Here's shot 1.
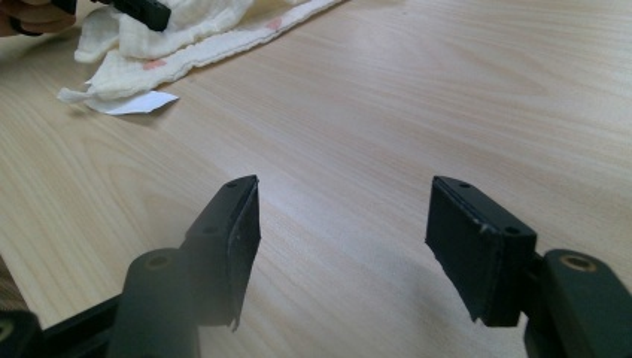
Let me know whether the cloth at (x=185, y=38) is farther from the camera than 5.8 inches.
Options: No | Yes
Yes

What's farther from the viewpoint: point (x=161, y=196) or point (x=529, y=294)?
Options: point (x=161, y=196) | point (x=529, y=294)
point (x=161, y=196)

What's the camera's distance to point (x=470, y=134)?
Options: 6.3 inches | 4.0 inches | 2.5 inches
6.3 inches

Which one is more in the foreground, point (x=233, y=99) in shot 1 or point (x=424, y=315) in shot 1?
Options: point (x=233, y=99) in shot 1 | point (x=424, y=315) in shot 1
point (x=424, y=315) in shot 1

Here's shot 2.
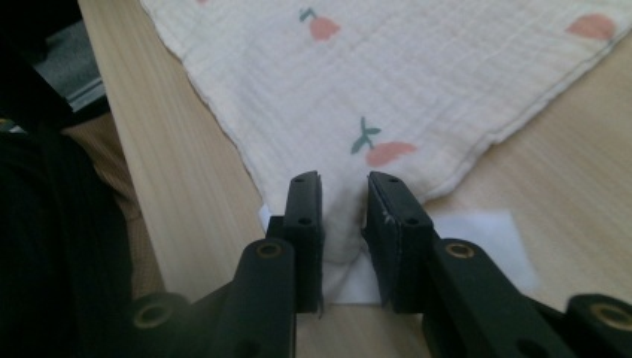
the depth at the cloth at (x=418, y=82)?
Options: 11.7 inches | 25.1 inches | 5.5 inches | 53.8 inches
5.5 inches

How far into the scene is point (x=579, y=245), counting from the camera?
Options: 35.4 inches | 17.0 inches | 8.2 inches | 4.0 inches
4.0 inches

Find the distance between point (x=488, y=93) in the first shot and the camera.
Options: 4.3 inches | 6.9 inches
6.9 inches

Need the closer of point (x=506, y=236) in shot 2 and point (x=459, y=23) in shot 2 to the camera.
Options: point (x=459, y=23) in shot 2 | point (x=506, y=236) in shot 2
point (x=506, y=236) in shot 2

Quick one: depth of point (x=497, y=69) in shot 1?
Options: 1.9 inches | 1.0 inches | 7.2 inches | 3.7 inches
7.2 inches

